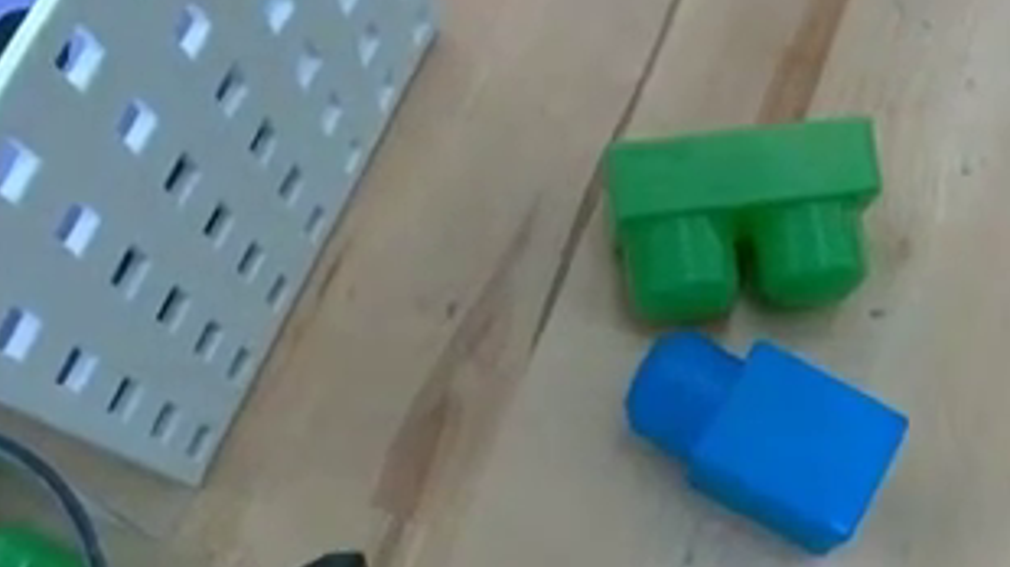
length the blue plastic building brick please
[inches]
About 2.3 inches

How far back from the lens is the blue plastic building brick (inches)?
About 9.0 inches

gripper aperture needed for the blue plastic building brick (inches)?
About 1.4 inches

